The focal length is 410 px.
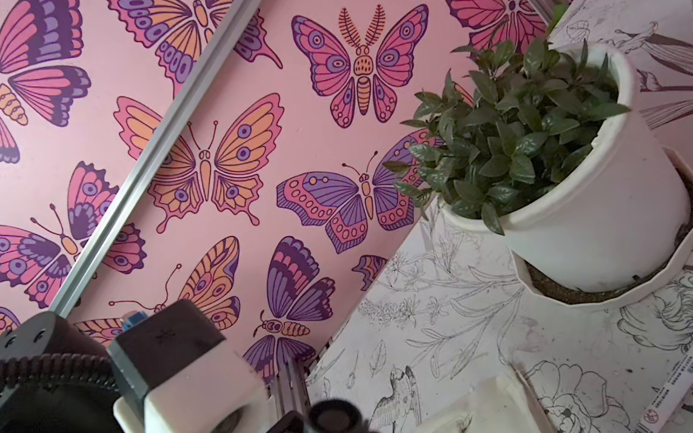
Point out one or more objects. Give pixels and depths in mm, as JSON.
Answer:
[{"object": "black pen cap", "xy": [330, 420], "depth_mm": 85}]

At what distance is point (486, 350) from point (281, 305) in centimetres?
39.6

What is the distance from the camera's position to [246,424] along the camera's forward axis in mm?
134

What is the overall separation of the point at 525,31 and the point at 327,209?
0.431m

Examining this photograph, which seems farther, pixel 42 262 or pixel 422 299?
pixel 42 262

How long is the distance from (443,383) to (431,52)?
470 millimetres

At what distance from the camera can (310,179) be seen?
67.6 centimetres

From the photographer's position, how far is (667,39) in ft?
1.498

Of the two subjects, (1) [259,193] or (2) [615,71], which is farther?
(1) [259,193]

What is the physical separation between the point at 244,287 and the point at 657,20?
656 millimetres

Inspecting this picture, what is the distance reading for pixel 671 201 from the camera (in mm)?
325

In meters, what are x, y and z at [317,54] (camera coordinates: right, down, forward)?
(-0.046, -0.229, 0.624)

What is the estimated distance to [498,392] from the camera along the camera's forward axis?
395 mm

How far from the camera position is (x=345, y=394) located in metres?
0.586

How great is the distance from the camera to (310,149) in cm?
66.2

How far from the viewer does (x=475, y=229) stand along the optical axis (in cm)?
32.3

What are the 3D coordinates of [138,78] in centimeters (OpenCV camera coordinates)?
(-29.7, -18.3, 57.5)
